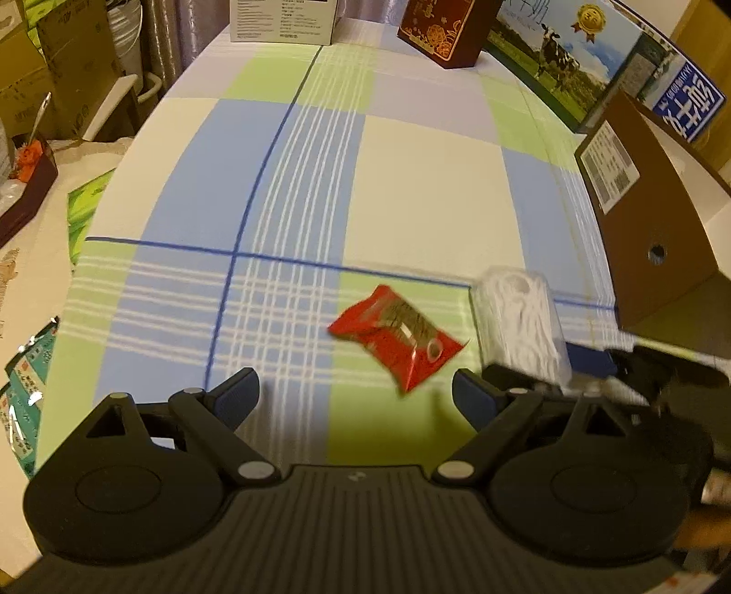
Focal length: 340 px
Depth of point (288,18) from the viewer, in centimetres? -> 31.2
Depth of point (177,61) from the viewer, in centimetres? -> 104.8
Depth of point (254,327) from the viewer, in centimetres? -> 19.8
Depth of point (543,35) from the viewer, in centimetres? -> 33.4
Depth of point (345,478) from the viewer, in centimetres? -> 5.9
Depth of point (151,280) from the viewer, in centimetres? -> 19.7
